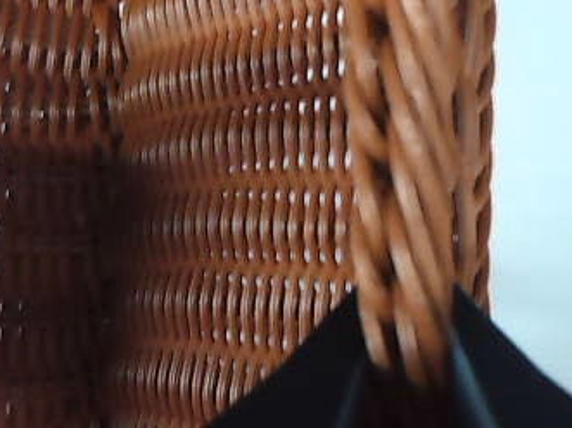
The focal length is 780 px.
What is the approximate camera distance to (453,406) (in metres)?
0.107

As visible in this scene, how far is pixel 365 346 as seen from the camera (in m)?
0.108

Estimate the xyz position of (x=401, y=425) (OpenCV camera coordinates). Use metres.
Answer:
(0.016, 0.029, 0.107)

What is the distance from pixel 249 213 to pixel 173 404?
59 millimetres

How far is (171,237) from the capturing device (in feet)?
0.778

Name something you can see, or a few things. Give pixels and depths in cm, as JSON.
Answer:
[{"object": "brown woven wicker basket", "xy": [187, 133], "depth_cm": 23.4}]

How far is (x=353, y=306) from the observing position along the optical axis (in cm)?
11.7

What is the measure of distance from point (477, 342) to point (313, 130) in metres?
0.103

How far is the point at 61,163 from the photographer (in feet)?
0.844

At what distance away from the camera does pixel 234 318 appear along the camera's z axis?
0.215 meters

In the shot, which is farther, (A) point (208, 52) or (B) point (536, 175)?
(B) point (536, 175)

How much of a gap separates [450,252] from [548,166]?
21.6 cm

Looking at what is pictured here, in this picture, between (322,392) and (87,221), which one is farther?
(87,221)

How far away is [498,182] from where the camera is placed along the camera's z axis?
315 mm

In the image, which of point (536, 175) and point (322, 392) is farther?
point (536, 175)

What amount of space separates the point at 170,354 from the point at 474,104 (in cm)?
13.4

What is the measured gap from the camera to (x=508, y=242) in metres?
0.305

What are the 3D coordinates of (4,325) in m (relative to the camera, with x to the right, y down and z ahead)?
(-0.080, 0.032, 0.246)
